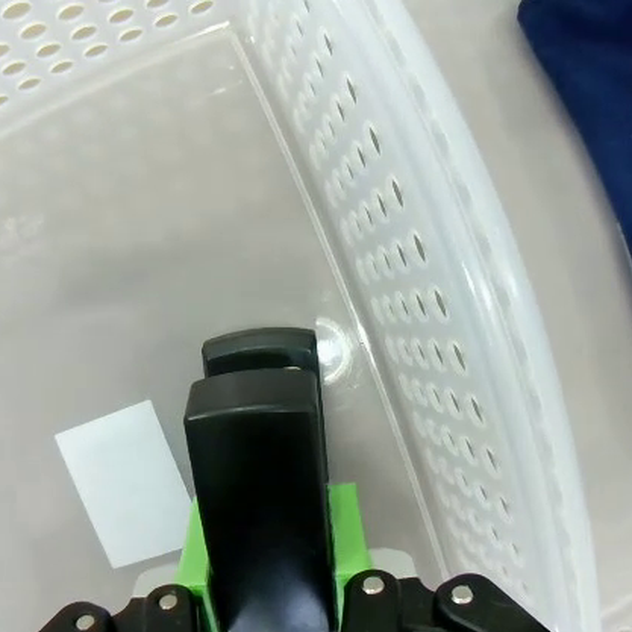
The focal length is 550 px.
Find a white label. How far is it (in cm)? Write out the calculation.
Location: (122, 466)
Edges: (101, 416), (156, 555)
Size in the image = sqrt((156 - 101)^2 + (555 - 416)^2) = 149 px
Physical size: about 5.0 cm
Depth = focal length * physical size / size in the image = 550 * 5.0 / 149 = 18.5 cm
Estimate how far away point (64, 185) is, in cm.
16.7
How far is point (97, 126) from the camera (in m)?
0.164
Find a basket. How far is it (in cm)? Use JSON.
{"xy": [3, 241], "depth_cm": 16.9}
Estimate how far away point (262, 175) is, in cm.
16.4
